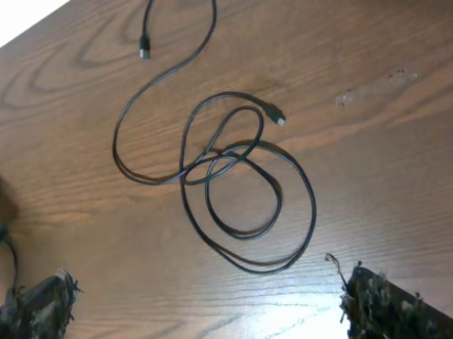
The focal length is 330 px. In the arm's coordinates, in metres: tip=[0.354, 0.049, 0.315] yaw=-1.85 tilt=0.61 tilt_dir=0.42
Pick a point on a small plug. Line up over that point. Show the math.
Small plug: pixel (275, 113)
Going straight down, the gripper lands at: (312, 219)
Offset right in the image ≈ -0.043 m
Offset up in the image ≈ 0.127 m
Image right, in the arm's axes = (cos(yaw), sin(yaw)) = (cos(-1.85), sin(-1.85)) = (-0.276, -0.961)
Image up, in the arm's axes = (-sin(yaw), cos(yaw)) = (0.961, -0.276)
Move = offset right × image right + offset up × image up = -0.043 × (-0.276, -0.961) + 0.127 × (0.961, -0.276) = (0.134, 0.006) m
Goal = tip + move = (0.354, 0.049) + (0.134, 0.006) = (0.488, 0.055) m
Length of the move = √(0.134² + 0.006²) = 0.134 m
Lined up before the move (within 0.02 m)? 0.134 ≥ 0.02, so no
